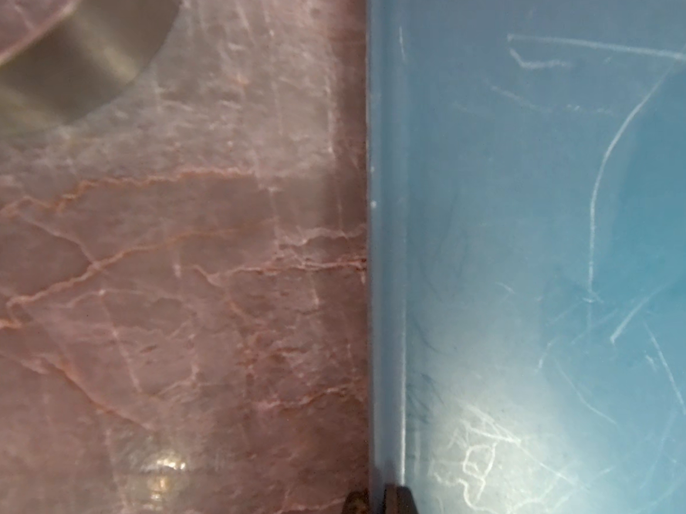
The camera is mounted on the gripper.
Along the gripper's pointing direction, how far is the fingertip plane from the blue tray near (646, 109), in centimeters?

Around 3.8 cm to go.

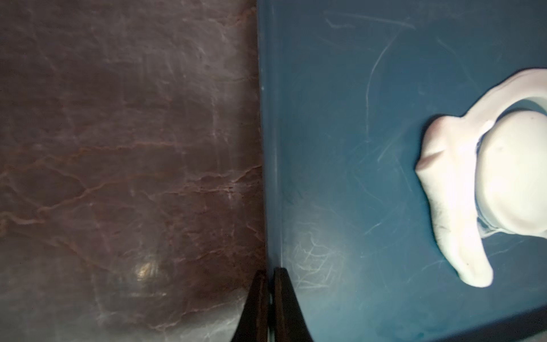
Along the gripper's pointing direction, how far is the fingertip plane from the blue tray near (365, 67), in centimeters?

Around 4.5 cm to go.

